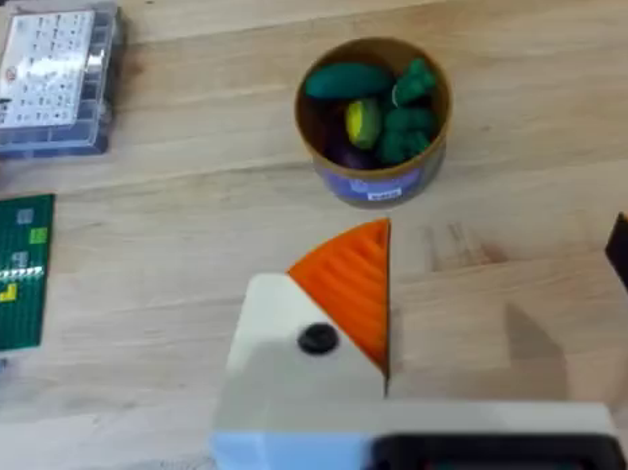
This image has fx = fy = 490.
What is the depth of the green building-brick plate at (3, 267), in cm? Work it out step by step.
True size ≈ 13.6 cm
Edges: (2, 201), (2, 349)
Apparent size = 349 - 201 = 148 px
Distance from the camera = focal length * true size / apparent size = 490 * 13.6 / 148 = 45.0 cm
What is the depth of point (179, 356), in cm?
42.2
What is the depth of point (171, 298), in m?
0.434
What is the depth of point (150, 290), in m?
0.437
